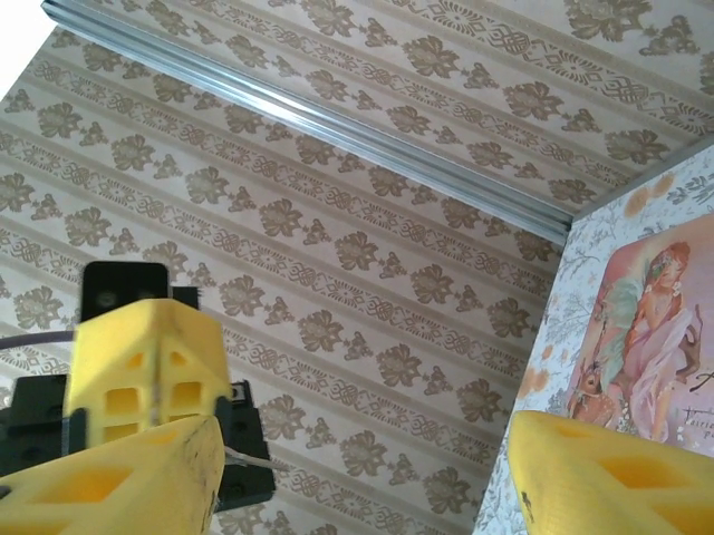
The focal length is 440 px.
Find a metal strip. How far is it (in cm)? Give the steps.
Location: (430, 169)
Edges: (300, 131), (312, 103)
Size in the image = √((312 − 300)² + (131 − 103)²) = 30 px
Physical size ≈ 5.0 cm
Depth = focal length × physical size / size in the image = 440 × 5.0 / 30 = 73.3 cm
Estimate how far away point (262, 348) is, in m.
0.674
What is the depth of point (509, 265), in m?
0.731
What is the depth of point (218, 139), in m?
0.740
